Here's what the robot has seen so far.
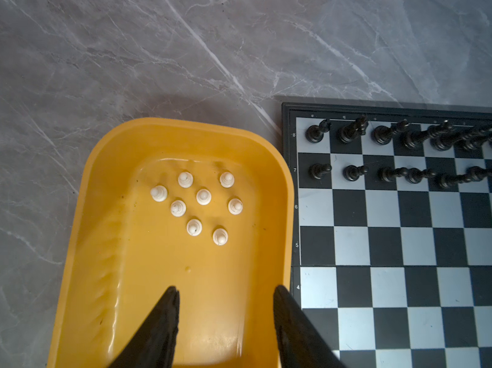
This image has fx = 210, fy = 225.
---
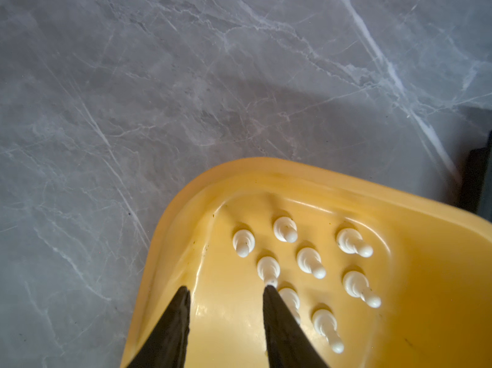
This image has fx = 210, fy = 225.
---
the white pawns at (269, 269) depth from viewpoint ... 144 mm
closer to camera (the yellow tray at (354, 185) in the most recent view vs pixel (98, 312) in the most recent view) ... the yellow tray at (354, 185) in the most recent view
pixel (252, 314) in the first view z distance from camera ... 210 mm
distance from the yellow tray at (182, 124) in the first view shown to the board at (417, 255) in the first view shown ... 261 mm
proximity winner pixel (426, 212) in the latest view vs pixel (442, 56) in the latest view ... pixel (426, 212) in the latest view
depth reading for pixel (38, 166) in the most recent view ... 152 mm
